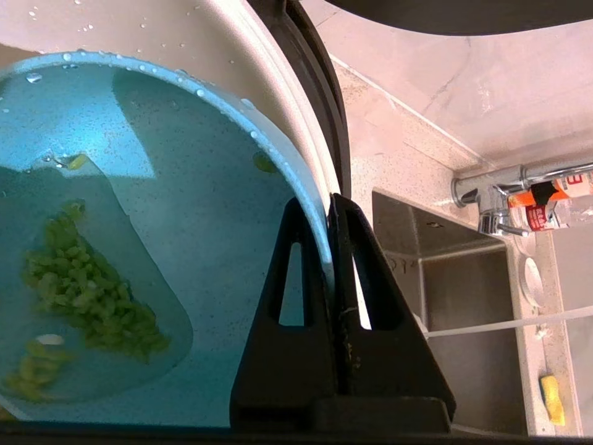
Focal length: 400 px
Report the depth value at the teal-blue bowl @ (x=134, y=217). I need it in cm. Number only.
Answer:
15.9
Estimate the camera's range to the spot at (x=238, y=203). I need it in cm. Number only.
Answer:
14.9
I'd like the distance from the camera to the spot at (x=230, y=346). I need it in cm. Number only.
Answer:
15.9
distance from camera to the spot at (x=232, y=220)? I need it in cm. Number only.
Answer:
15.2
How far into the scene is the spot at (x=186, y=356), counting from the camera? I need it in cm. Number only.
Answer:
16.3
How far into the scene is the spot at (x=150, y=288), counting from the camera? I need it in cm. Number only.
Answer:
16.2
